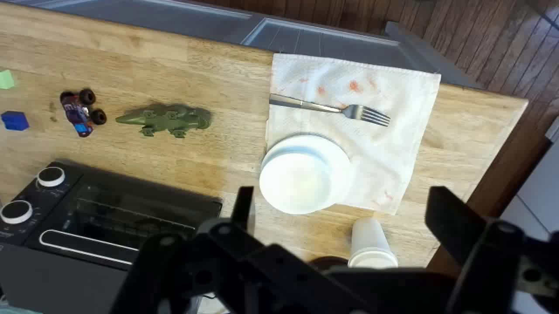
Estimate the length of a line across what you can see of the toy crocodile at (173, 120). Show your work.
Actual span ≈ 16.9 cm
Opposite edges: (116, 118), (210, 122)
Span in pixels = sqrt((210 - 116)^2 + (122 - 118)^2) = 94 px
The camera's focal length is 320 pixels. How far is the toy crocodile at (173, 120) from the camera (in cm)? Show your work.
Distance from the camera = focal length * actual span / span in pixels = 320 * 16.9 / 94 = 57.5 cm
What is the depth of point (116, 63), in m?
0.556
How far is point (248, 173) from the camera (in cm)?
65.0
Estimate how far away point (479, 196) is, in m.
1.802
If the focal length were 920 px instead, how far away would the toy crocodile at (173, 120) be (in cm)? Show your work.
Distance from the camera = focal length * actual span / span in pixels = 920 * 16.9 / 94 = 165.4 cm
